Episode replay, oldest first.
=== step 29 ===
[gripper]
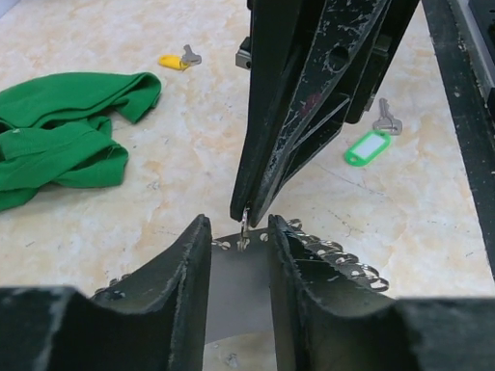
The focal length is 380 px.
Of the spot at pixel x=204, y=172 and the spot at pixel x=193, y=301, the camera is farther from the spot at pixel x=204, y=172.
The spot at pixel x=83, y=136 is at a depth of 348 mm.
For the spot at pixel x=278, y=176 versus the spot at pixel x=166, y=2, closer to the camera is the spot at pixel x=278, y=176.
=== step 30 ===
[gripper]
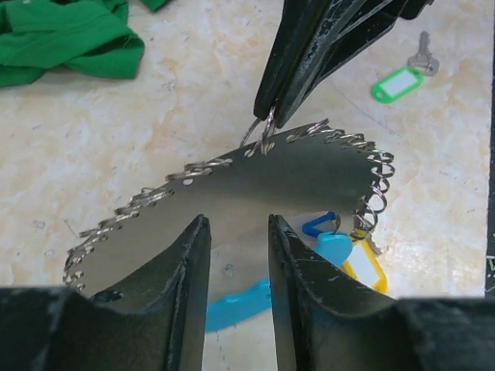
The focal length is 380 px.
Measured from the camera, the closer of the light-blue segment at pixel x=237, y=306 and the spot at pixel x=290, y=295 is the spot at pixel x=290, y=295.
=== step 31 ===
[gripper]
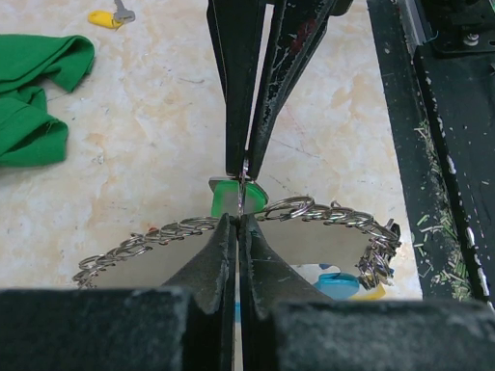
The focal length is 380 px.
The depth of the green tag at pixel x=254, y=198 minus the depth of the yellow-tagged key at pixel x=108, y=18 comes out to -279 mm.
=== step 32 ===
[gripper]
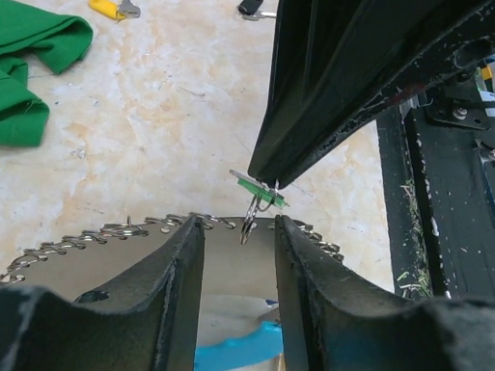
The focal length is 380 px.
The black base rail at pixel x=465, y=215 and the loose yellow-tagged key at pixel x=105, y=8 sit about 427 mm from each other.
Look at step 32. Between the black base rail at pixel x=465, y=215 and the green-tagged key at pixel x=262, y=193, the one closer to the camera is the green-tagged key.
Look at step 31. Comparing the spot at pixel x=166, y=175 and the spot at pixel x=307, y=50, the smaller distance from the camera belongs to the spot at pixel x=307, y=50.
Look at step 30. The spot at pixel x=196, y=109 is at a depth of 317 mm.
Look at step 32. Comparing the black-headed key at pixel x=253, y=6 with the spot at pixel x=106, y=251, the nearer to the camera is the spot at pixel x=106, y=251.
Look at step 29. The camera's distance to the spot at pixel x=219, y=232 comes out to 304 mm.
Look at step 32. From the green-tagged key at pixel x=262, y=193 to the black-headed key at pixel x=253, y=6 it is 376 mm.
